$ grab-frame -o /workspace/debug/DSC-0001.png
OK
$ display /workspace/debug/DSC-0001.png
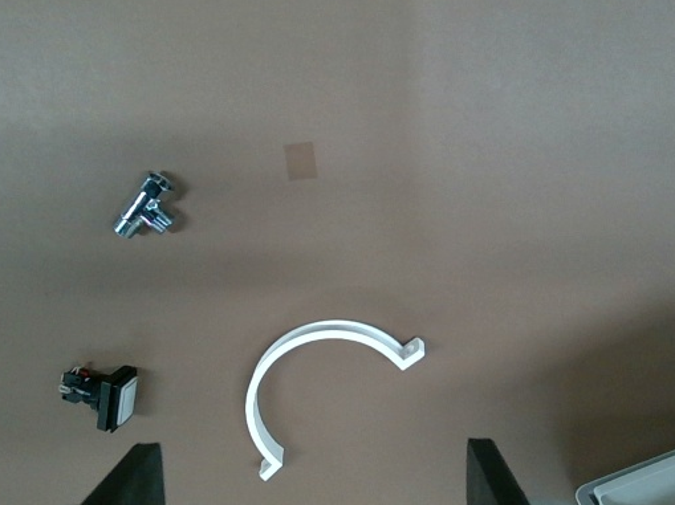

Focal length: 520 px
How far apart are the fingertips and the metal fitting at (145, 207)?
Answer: 31.3 centimetres
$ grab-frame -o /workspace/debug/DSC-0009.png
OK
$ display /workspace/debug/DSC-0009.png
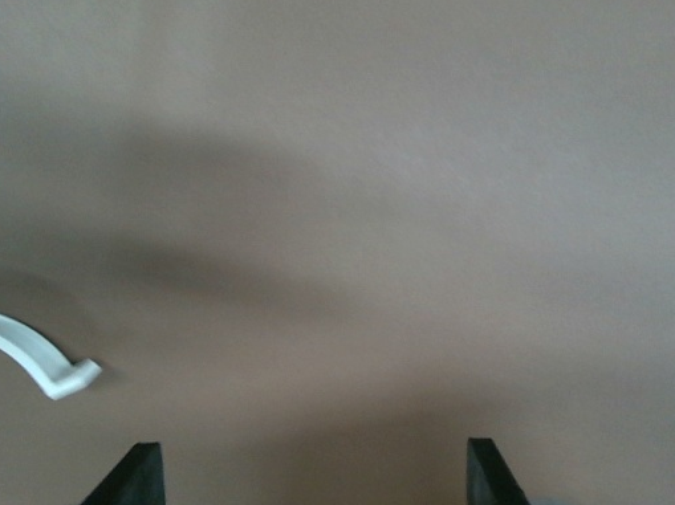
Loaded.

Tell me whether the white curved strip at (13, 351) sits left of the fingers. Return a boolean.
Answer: true
